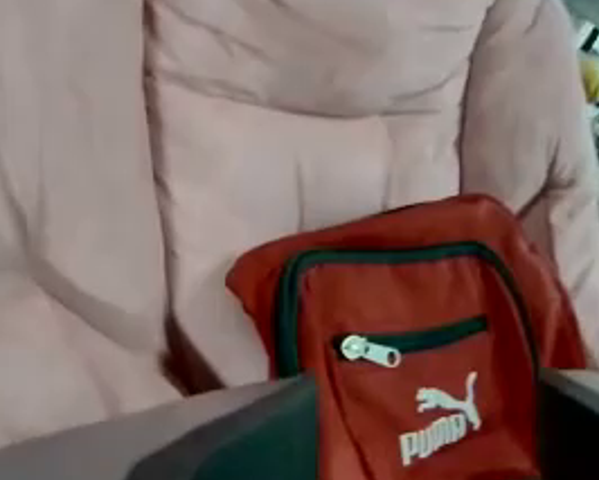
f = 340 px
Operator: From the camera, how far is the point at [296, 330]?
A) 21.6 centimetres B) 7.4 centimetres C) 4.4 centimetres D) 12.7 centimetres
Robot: A
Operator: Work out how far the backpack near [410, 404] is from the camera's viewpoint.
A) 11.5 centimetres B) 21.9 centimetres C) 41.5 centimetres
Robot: B
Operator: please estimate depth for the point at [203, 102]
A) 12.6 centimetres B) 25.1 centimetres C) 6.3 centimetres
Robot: B
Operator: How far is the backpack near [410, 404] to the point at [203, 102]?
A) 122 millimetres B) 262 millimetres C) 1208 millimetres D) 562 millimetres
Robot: B
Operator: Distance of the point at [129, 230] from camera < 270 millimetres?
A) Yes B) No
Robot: A
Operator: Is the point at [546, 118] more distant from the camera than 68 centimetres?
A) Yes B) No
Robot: B
